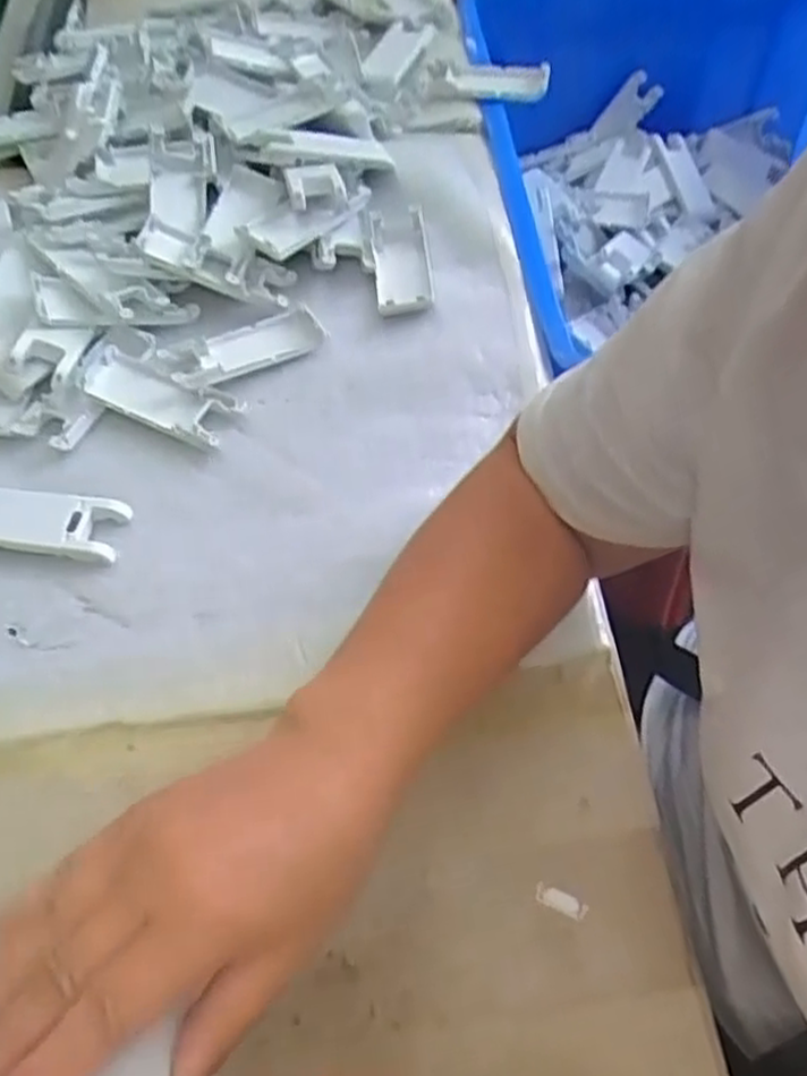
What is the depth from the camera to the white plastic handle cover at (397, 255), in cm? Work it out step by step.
Edge pixels: (394, 214), (406, 315)
Physical span across the view ≈ 7.1 cm
Span in the image = √((406 − 394)² + (315 − 214)²) = 102 px
Focal length ≈ 860 px
Distance from the camera = focal length × physical span / span in the image = 860 × 7.1 / 102 = 59.9 cm
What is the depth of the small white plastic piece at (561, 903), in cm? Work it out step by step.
Edge pixels: (535, 890), (586, 913)
Physical span across the view ≈ 2.5 cm
Span in the image = √((586 − 535)² + (913 − 890)²) = 56 px
Distance from the camera = focal length × physical span / span in the image = 860 × 2.5 / 56 = 38.4 cm
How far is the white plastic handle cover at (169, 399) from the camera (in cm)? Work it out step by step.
Edge pixels: (101, 353), (240, 415)
Physical span across the view ≈ 9.7 cm
Span in the image = √((240 − 101)² + (415 − 353)²) = 152 px
Distance from the camera = focal length × physical span / span in the image = 860 × 9.7 / 152 = 54.9 cm
